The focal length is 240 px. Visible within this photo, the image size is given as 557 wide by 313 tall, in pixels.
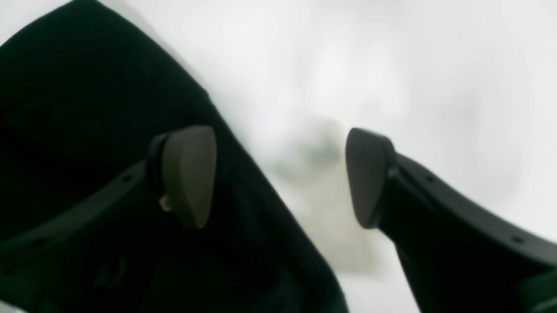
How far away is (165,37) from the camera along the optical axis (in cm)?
16.6

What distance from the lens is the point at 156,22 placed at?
16.6cm

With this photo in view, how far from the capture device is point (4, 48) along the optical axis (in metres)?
0.13

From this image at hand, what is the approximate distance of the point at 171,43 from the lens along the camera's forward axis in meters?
0.17
